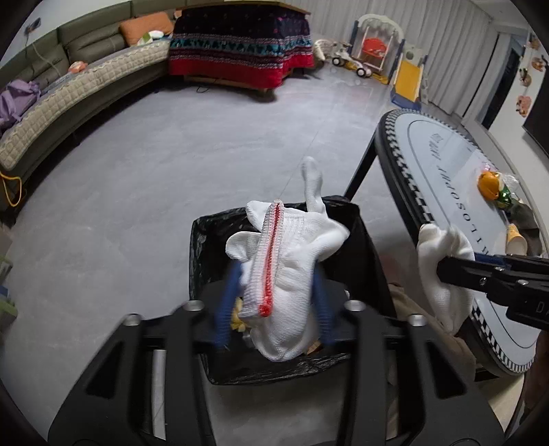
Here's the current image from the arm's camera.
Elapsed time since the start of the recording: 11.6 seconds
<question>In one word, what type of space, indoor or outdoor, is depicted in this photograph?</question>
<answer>Indoor</answer>
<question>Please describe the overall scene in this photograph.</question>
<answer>A white cloth item with a red stripe is seen above a black-lined container on a grey floor, with blurred gripper fingers in the foreground. To the right stands a table with a checkered border, beside which a black robotic gripper is visible. Long cushioned seating, a table draped with a dark and red patterned cloth, and children's items appear in the background.</answer>
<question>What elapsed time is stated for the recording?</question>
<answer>11.6 seconds</answer>
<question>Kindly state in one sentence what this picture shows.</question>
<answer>The picture shows a white cloth item with a red stripe above a black-lined container in a room furnished with cushioned seating and a table with a checkered border.</answer>
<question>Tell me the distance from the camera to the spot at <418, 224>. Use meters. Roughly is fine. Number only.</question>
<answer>0.22</answer>
